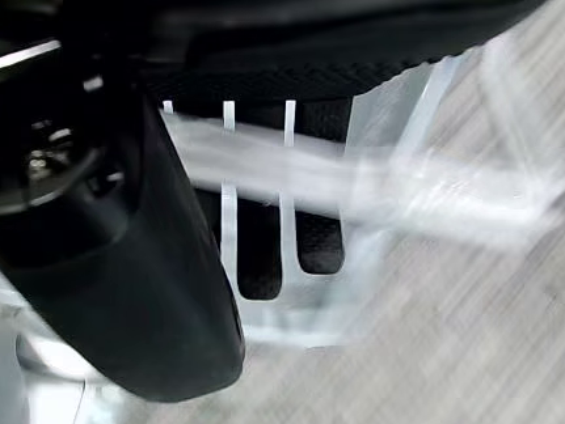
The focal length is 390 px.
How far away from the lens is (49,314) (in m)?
0.061

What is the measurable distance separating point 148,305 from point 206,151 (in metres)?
0.079

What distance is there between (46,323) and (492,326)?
2.351 ft

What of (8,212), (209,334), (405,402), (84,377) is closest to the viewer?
(8,212)

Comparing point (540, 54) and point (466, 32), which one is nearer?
point (466, 32)

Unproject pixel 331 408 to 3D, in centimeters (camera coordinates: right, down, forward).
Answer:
(7.0, 29.5, 59.6)

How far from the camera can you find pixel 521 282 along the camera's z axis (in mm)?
678

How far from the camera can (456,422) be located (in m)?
0.632

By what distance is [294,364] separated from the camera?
594mm

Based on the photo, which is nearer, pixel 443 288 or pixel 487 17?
pixel 487 17

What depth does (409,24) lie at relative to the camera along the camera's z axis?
5.7cm

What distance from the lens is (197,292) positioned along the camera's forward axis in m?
0.073

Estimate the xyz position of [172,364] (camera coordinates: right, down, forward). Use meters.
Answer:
(-0.023, 0.032, 0.080)

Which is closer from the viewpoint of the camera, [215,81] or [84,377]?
[215,81]

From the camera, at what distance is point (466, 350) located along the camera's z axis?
646 mm

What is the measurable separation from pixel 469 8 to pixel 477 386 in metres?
0.713

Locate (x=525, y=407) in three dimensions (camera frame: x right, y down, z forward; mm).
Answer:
(373, 306, 660)

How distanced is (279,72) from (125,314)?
48 millimetres

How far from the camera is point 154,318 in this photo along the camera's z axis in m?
0.068

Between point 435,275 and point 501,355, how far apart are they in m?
0.161

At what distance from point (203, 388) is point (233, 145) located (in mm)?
74

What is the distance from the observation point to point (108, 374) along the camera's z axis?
0.258ft

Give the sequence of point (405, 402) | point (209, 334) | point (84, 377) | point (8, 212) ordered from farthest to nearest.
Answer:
point (405, 402) > point (84, 377) > point (209, 334) > point (8, 212)
